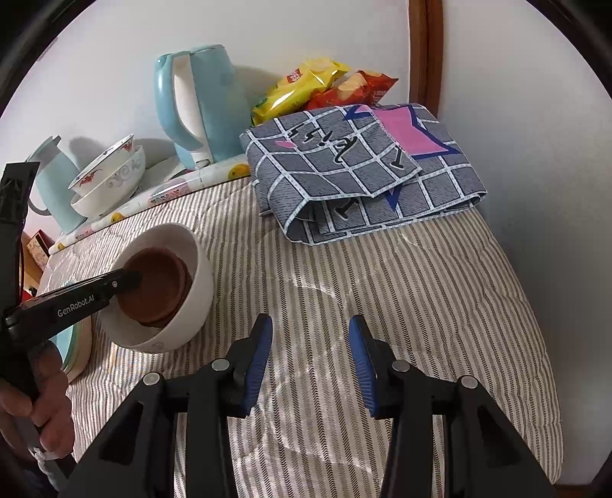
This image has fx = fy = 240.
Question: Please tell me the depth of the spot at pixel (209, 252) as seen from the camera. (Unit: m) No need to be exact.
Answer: 0.24 meters.

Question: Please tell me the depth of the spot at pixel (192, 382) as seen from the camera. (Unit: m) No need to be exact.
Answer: 0.06 meters.

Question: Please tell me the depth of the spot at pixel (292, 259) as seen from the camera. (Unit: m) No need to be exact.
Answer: 0.23 meters.

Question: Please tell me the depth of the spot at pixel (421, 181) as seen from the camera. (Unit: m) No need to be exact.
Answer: 0.24 meters.

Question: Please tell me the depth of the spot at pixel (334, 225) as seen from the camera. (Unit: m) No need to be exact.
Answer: 0.23 meters.

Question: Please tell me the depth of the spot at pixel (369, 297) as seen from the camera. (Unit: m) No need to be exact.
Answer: 0.20 meters.

